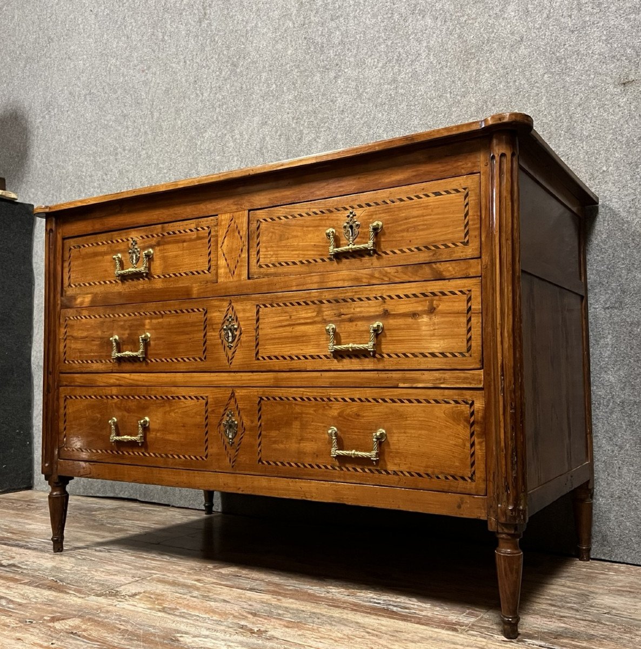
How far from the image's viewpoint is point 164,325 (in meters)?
1.52

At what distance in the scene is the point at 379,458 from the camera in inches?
48.9

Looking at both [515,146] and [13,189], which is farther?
[13,189]

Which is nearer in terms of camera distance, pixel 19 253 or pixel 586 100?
pixel 586 100

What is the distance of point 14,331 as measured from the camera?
2602 millimetres

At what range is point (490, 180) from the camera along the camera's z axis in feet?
3.78

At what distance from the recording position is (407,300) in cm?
123

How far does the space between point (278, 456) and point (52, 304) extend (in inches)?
29.0

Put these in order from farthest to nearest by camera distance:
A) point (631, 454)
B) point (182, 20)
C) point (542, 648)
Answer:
point (182, 20) > point (631, 454) > point (542, 648)

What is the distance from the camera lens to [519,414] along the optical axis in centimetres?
112

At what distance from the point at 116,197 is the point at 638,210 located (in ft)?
3.89

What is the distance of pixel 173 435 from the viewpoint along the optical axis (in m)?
1.49

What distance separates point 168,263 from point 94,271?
23 cm

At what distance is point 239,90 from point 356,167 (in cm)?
108

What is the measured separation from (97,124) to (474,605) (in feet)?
6.96

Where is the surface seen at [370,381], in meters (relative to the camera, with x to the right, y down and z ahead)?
(0.09, 0.10, 1.26)

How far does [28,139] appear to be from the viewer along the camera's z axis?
2.78 m

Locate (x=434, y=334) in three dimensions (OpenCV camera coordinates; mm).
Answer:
(197, 17, 1198)

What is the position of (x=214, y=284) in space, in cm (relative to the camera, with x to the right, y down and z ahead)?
(-22, -8, 146)

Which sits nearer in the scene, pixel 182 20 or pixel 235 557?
pixel 235 557

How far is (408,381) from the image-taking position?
1.22 m

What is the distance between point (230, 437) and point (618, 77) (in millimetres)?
1194

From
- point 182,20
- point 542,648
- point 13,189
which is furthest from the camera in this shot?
point 13,189
